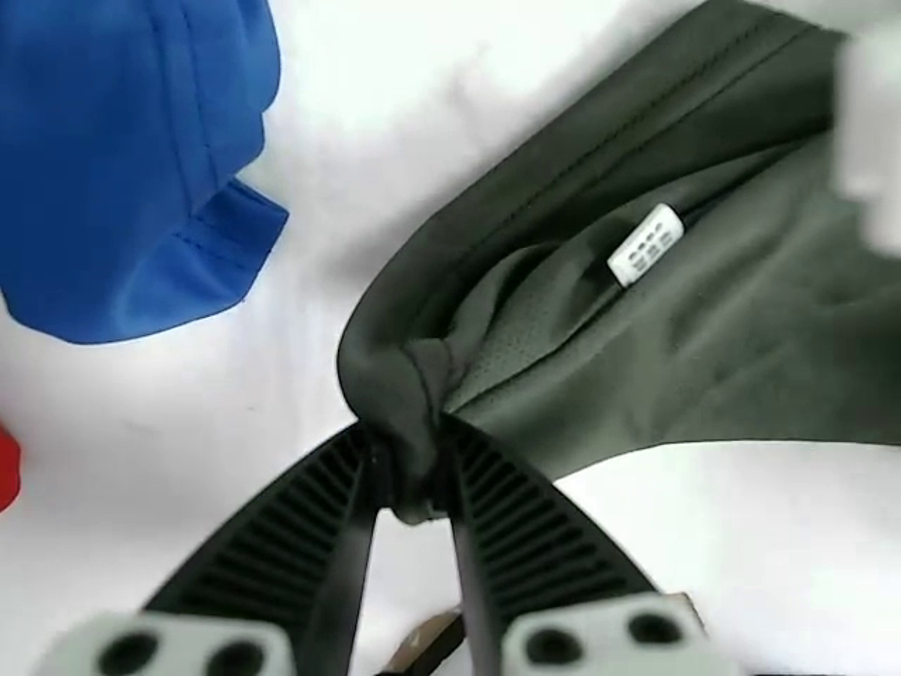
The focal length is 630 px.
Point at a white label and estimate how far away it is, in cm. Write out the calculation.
Location: (646, 242)
Edge pixels: (614, 275), (675, 215)
Size in the image = √((675 - 614)² + (275 - 215)²) = 86 px
Actual size ≈ 1.9 cm
Distance = focal length · actual size / size in the image = 630 · 1.9 / 86 = 13.9 cm
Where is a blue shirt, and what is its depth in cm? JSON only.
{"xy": [114, 141], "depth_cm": 12.6}
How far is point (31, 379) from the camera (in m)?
0.178
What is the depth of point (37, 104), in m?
0.124
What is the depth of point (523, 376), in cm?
16.3
